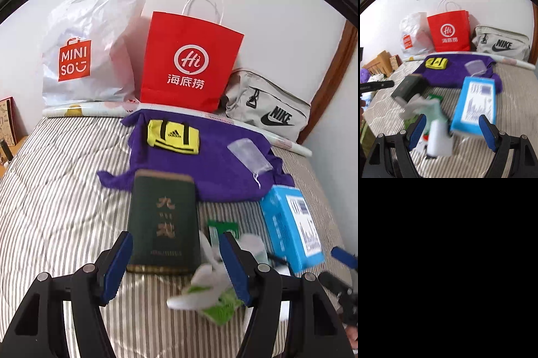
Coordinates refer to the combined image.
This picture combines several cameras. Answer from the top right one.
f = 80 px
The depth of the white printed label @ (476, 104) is 6.9 inches.
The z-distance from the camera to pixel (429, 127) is 7.5 inches.
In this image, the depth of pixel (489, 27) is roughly 12.8 inches.
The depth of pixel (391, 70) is 34.6 inches.
